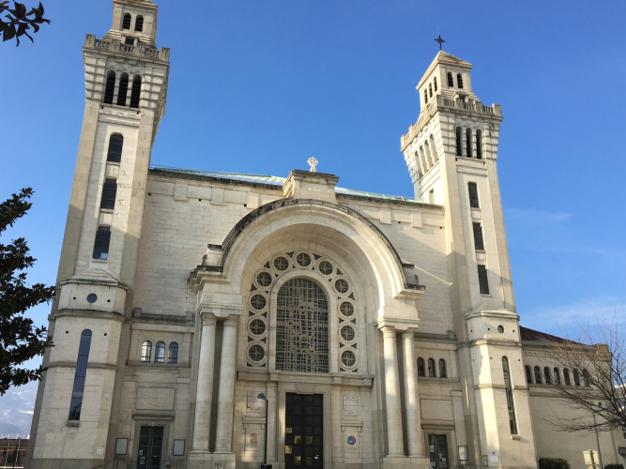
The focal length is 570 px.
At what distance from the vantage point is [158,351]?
28.2 metres

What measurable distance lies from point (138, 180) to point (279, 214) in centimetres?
773

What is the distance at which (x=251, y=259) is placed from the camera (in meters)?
31.0

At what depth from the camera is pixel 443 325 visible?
3352 cm

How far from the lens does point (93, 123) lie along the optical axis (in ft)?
102

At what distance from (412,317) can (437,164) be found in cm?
1216

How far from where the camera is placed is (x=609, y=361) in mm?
29672

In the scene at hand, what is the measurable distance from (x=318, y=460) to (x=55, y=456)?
12325 millimetres

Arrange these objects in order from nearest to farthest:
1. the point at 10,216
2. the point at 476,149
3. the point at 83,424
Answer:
the point at 10,216 → the point at 83,424 → the point at 476,149

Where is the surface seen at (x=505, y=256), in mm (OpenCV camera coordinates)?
(11908, 1366, 35773)

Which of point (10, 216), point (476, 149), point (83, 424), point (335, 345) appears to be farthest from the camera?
point (476, 149)

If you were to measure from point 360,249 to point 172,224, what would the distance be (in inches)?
411

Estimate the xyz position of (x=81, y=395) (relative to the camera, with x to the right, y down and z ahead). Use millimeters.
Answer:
(-10249, 7116, 25122)

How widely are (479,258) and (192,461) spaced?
20.4 m

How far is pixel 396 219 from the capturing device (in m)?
35.7

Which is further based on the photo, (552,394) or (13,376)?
(552,394)

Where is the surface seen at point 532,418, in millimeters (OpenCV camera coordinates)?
(12720, 10687, 33509)

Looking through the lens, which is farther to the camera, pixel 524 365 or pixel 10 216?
pixel 524 365

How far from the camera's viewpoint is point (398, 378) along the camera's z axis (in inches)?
1170

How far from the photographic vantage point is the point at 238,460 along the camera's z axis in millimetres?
27708

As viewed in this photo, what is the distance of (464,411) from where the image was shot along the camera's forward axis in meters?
31.7

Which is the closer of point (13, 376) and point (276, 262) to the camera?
point (13, 376)

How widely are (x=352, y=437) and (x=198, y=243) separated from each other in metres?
13.1
